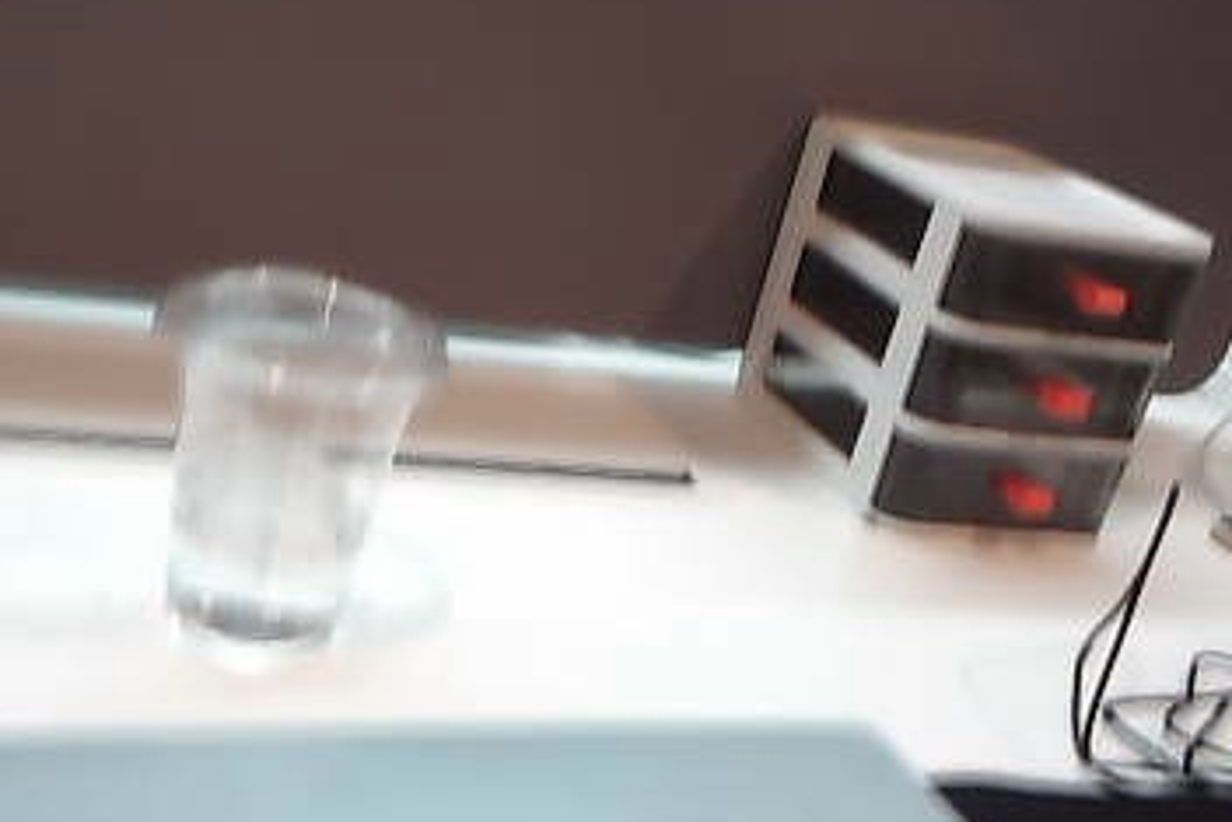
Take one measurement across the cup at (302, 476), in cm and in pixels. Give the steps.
True size ~ 12.3 cm
Edges: (302, 271), (302, 641)
Size in the image = 641 - 271 = 370 px
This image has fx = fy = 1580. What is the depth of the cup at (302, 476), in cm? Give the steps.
Distance from the camera = focal length * true size / size in the image = 1580 * 12.3 / 370 = 52.5 cm
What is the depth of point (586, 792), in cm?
45.7
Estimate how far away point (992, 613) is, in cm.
68.5
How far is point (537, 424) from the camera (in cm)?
77.2
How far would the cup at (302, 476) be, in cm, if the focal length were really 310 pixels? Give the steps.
Distance from the camera = focal length * true size / size in the image = 310 * 12.3 / 370 = 10.3 cm
